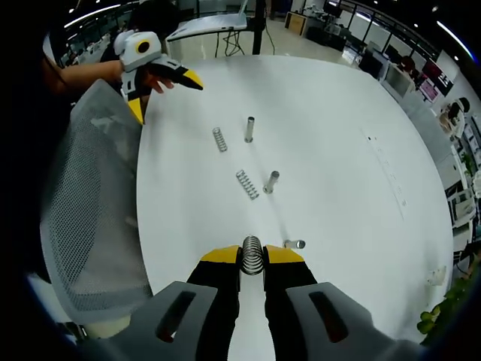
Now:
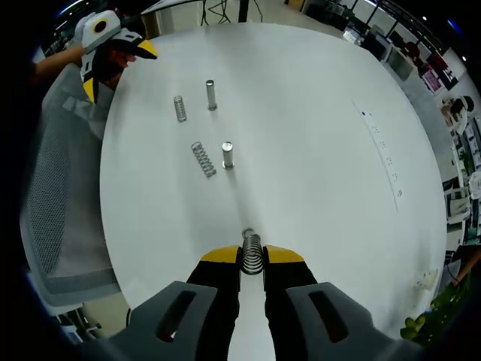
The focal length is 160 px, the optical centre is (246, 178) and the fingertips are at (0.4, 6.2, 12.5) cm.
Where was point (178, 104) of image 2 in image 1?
[217, 135]
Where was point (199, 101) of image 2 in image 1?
[235, 132]
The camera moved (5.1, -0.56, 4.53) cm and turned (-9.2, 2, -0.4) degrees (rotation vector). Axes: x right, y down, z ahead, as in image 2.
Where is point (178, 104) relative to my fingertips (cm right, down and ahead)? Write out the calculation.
Match in image 1: (217, 135)
Lens distortion: too large to triangulate
Depth by eye ≈ 23.4 cm
Right of the camera ≈ -11.6 cm
Down from the camera ≈ -12.5 cm
From the fingertips = (right, down, depth) - fingertips = (-11.6, -12.5, 23.4) - (0.4, 6.2, 12.5) = (-12.0, -18.7, 10.9) cm
If I closed now, would that point be between the fingertips? no
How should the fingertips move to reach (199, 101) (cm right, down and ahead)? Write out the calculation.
Match in image 1: (235, 132)
Lens distortion: too large to triangulate
Depth by eye ≈ 24.9 cm
Right of the camera ≈ -8.3 cm
Down from the camera ≈ -13.6 cm
From the fingertips = (right, down, depth) - fingertips = (-8.3, -13.6, 24.9) - (0.4, 6.2, 12.5) = (-8.7, -19.8, 12.4) cm
If I closed now, would that point be between the fingertips? no
